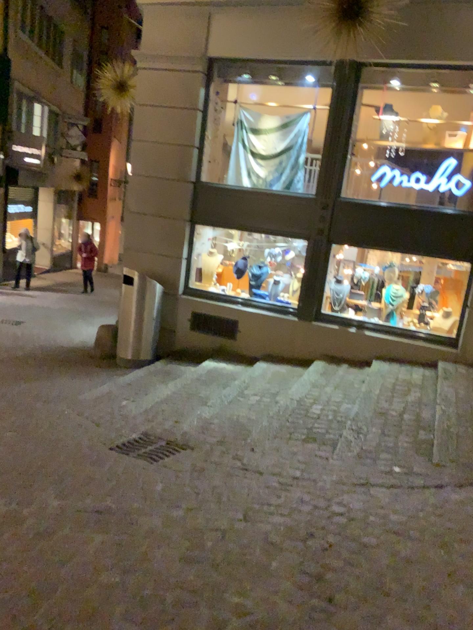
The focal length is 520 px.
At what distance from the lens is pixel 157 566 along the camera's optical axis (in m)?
2.18

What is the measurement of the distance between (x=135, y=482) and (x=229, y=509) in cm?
62

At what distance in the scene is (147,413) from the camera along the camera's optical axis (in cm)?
432

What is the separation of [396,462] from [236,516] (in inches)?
49.4

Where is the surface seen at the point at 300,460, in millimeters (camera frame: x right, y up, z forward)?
(426, -998, 3436)

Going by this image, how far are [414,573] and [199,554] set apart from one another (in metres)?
0.91

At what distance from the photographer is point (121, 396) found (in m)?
4.77

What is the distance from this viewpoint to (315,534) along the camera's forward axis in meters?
2.51

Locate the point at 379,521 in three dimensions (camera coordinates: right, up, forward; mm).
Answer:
(725, -1079, 2645)

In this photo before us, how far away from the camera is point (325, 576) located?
85.4 inches

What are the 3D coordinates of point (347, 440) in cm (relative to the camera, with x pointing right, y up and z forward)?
(80, -94, 373)

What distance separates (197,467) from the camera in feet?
10.8

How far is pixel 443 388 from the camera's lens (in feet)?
15.4

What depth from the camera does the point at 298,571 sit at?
7.21 feet

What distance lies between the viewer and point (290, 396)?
4684mm

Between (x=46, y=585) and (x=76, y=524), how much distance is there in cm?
48

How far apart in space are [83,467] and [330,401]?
2186 mm
